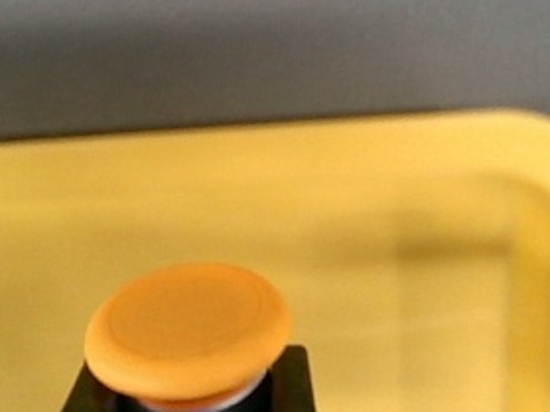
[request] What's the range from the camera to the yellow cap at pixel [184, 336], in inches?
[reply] 5.4 inches.
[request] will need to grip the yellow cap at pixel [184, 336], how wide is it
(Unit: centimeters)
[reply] Somewhere near 3.7 centimeters.
